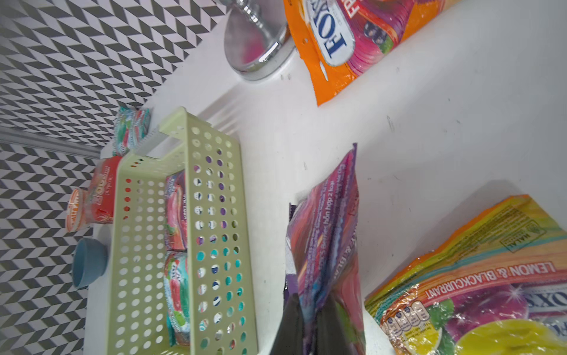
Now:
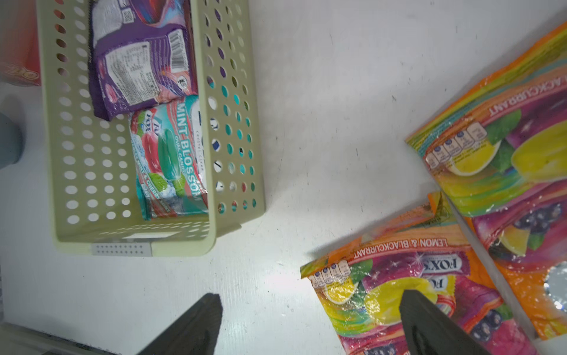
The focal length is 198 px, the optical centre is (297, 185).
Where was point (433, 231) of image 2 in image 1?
out of view
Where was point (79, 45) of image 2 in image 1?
[135, 216]
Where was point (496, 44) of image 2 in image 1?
[430, 215]
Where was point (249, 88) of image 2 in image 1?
[240, 243]
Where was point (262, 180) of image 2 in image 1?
[255, 321]
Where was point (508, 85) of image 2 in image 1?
[439, 268]
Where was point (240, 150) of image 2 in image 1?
[229, 308]
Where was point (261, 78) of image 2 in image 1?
[251, 229]
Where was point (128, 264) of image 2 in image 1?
out of view
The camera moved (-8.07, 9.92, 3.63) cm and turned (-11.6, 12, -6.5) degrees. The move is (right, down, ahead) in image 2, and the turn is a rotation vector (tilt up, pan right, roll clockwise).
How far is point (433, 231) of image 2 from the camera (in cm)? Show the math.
Same point in image 1: out of view, so can't triangulate
Depth ≈ 14.8 cm
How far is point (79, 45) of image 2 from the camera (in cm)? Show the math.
Same point in image 1: (135, 216)
Lens distortion: small, but non-square pixels can throw off triangulation
Depth ≈ 22.0 cm
